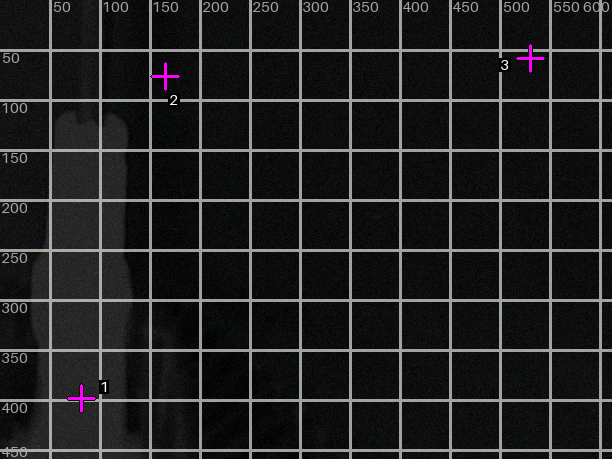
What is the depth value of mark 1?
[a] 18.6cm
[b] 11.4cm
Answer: [b]
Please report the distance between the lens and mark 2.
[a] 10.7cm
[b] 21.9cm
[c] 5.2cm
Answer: [a]
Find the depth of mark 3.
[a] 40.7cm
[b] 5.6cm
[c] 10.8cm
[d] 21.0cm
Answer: [c]
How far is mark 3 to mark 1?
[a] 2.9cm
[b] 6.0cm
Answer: [b]
